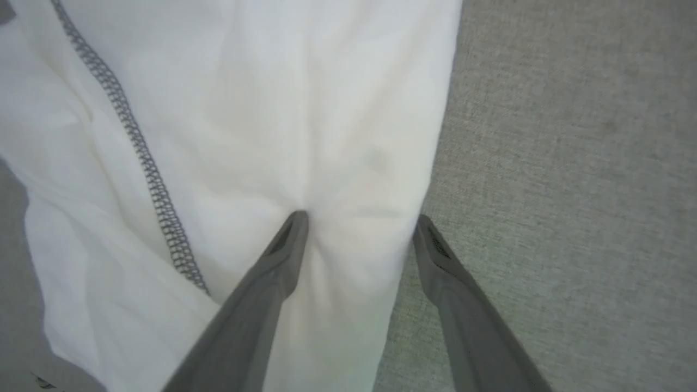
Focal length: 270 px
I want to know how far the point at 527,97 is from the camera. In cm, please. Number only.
10.2

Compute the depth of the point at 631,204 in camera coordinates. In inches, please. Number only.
3.7

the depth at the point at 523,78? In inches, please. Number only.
4.1

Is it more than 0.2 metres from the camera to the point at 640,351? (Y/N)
N.

